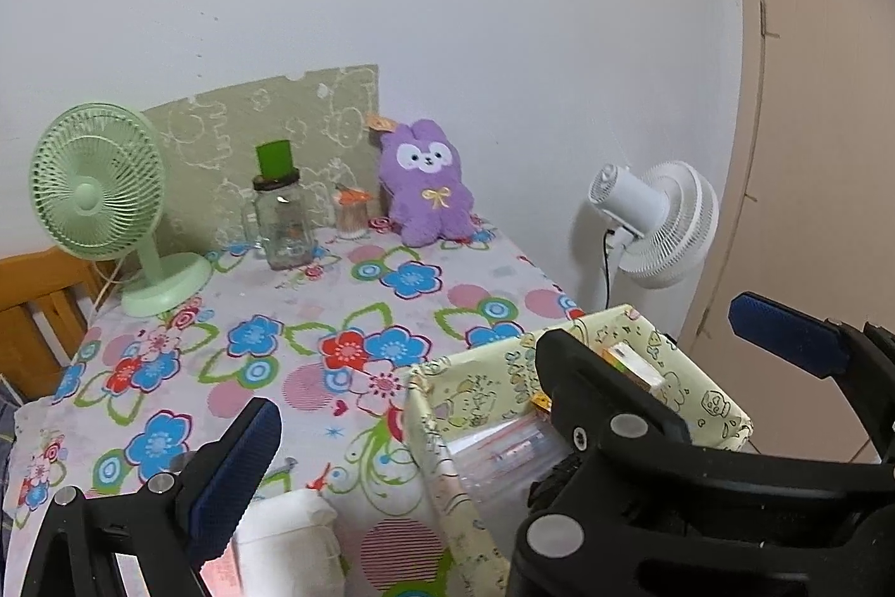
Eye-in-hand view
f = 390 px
Query: If a plate must go to the right of both the green desk fan and the purple plush rabbit in the image, which one must it go beside, the green desk fan or the purple plush rabbit? Format: JSON
Result: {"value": "the purple plush rabbit"}
Query: When shrinking the frame from the right edge only, which survives the crop longest, the green desk fan or the green lid? Format: JSON
Result: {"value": "the green desk fan"}
Query: If you listed the objects in the order a Hebrew reader scans a line, which comes first, the purple plush rabbit or the green lid? Format: JSON
Result: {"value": "the purple plush rabbit"}
Query: Consider two claims. First: the purple plush rabbit is farther from the lens than the green desk fan. Second: the green desk fan is farther from the lens than the purple plush rabbit. Which one is correct, the first claim or the second claim? Format: JSON
Result: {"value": "the first claim"}
